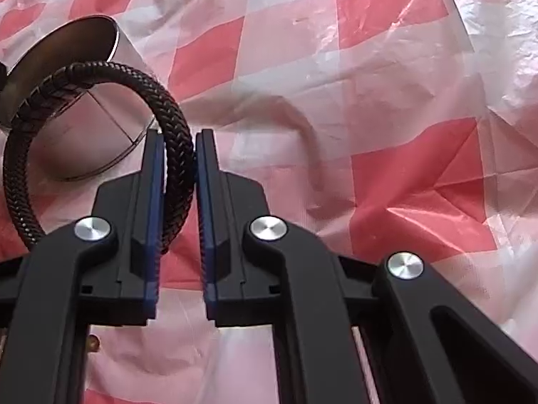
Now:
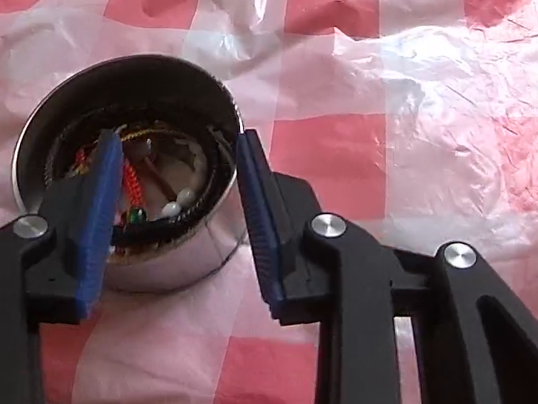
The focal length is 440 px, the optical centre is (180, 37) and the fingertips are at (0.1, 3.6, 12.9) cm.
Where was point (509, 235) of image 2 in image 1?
[333, 63]
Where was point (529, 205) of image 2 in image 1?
[359, 40]
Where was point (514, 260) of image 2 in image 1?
[339, 81]
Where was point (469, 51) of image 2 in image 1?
out of view
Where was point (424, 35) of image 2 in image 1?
out of view
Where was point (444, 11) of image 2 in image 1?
out of view
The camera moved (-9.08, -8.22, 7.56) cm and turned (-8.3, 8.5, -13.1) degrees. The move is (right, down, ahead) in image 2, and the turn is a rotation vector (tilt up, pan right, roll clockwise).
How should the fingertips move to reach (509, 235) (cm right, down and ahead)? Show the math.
Same point in image 1: (333, 63)
Lens distortion: too large to triangulate
Estimated depth ~ 12.7 cm
Right of the camera ~ 13.3 cm
Down from the camera ~ 8.0 cm
Offset = (right, down, depth) - fingertips = (13.3, 8.0, 12.7) - (0.1, 3.6, 12.9) = (13.2, 4.4, -0.2) cm
Would closing now pinch that exact spot? no
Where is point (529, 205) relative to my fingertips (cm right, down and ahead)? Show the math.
Same point in image 1: (359, 40)
Lens distortion: too large to triangulate
Estimated depth ~ 13.1 cm
Right of the camera ~ 14.8 cm
Down from the camera ~ 7.1 cm
Offset = (right, down, depth) - fingertips = (14.8, 7.1, 13.1) - (0.1, 3.6, 12.9) = (14.7, 3.5, 0.2) cm
Would closing now pinch that exact spot? no
